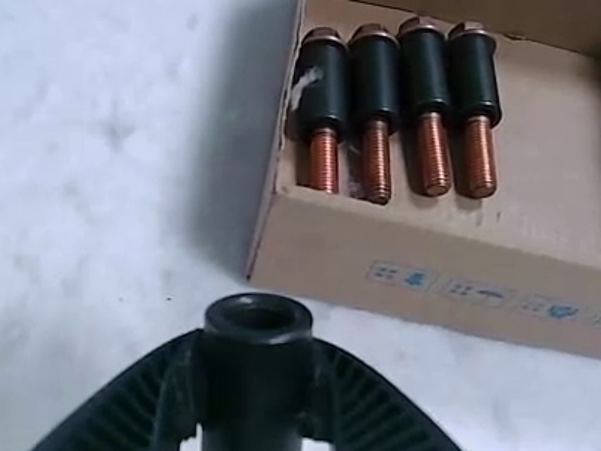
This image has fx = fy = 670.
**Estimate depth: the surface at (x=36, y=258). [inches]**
8.0

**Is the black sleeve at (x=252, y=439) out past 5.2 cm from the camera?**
Yes

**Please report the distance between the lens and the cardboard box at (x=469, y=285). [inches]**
7.5

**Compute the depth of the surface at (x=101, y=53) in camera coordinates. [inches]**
10.0

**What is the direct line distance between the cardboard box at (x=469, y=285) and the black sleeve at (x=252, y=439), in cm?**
9.0

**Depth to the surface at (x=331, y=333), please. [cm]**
20.7

